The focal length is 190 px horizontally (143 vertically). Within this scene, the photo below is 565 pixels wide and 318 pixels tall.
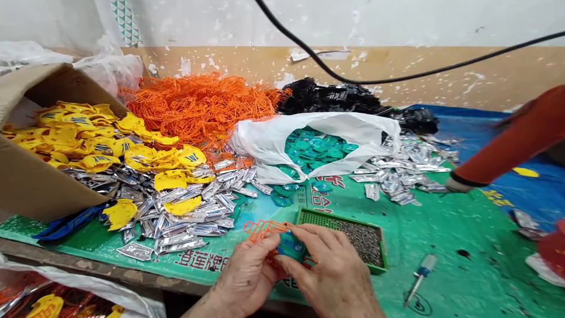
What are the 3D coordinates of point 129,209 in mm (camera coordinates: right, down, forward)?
(-298, 134, 315)

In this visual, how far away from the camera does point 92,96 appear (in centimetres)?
37.9

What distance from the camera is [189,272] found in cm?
27.7

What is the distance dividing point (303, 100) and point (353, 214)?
557 mm

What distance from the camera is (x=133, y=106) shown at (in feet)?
1.687

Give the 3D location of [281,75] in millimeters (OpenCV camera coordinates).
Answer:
(-6, -484, 801)

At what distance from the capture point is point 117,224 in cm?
29.1

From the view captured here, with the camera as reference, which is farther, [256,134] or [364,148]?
[364,148]

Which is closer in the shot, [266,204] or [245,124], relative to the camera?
[266,204]

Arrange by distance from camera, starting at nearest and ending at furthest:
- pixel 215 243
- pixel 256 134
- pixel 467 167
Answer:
pixel 215 243 < pixel 467 167 < pixel 256 134

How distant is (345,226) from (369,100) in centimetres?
61.2

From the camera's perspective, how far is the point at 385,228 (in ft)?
1.367

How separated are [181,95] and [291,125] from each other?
444 mm

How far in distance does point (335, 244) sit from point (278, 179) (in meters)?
0.230

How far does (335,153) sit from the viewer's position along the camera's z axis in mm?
573

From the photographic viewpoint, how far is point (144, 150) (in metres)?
0.410

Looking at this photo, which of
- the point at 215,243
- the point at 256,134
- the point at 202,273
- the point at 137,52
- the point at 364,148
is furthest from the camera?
the point at 137,52

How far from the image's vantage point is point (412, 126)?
2.567 ft

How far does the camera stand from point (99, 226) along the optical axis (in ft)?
0.986

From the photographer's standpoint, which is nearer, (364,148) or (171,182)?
(171,182)

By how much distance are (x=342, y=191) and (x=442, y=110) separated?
2.640 feet

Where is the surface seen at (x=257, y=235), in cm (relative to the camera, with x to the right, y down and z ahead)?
(-3.8, 14.9, 27.9)

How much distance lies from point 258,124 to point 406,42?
658mm
